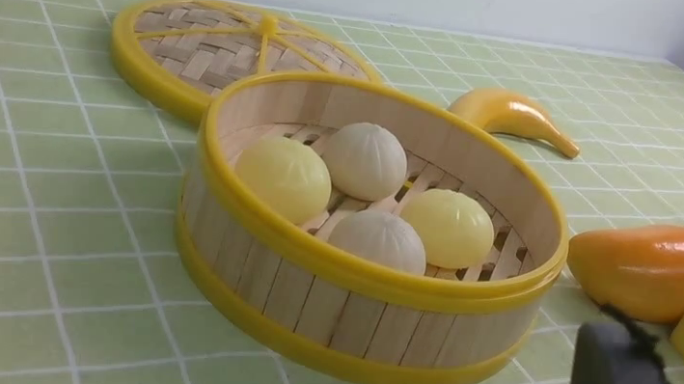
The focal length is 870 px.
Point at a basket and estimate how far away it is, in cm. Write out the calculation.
Location: (401, 332)
Opposite edges: (195, 163), (538, 305)
Size in pixels = √((538 − 195)² + (305 − 163)²) = 371 px
Actual size ≈ 19.3 cm
Distance from the camera = focal length × actual size / size in pixels = 870 × 19.3 / 371 = 45.3 cm
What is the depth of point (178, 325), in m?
0.426
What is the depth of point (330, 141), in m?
0.530
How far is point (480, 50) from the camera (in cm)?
96.3
